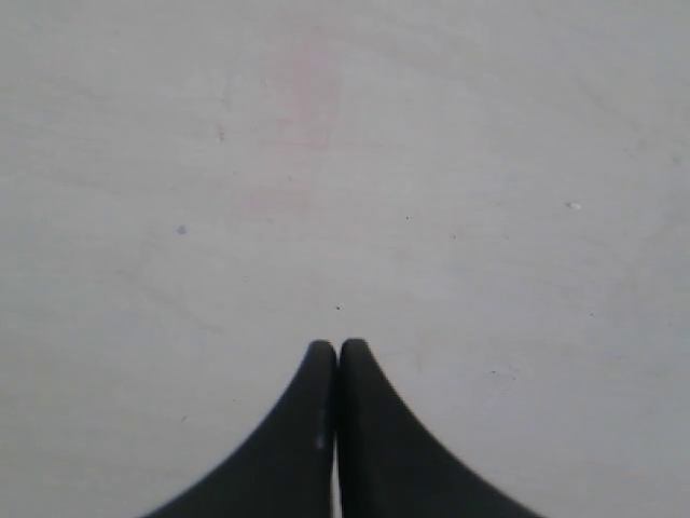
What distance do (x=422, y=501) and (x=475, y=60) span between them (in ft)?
0.832

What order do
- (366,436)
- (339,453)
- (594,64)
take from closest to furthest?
(366,436) < (339,453) < (594,64)

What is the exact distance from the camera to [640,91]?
0.287 meters

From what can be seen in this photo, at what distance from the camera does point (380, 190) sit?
27.3cm

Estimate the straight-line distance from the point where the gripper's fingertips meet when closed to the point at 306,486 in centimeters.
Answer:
5.6

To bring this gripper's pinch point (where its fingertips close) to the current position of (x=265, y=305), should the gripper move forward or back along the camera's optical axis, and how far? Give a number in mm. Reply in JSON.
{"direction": "forward", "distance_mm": 149}

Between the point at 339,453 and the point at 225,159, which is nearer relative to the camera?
the point at 339,453

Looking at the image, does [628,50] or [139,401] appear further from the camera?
[628,50]

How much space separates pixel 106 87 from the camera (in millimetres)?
256

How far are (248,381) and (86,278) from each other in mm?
93

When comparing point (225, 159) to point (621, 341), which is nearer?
point (225, 159)

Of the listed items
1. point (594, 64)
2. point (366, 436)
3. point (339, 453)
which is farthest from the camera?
point (594, 64)

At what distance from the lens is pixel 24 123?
252 mm

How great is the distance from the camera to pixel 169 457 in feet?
0.876

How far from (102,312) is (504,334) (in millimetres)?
205

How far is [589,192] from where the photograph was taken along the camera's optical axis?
0.940 feet

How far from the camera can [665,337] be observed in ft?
0.970

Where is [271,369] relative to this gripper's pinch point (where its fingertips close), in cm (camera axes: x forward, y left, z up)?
(15.1, 3.6, -3.5)

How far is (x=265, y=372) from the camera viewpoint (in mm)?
271

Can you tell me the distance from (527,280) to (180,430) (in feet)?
0.639

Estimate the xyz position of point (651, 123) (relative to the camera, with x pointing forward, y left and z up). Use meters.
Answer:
(0.289, -0.166, 0.062)

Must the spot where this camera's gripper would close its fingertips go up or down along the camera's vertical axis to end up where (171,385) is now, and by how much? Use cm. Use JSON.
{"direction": "down", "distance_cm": 4.1}

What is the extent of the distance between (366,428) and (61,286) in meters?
0.225

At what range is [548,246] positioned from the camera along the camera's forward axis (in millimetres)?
285

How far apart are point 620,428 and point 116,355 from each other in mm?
269

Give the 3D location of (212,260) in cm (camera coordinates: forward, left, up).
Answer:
(26.5, 6.5, -1.1)

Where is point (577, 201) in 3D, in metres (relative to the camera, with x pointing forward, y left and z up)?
(0.286, -0.125, 0.020)
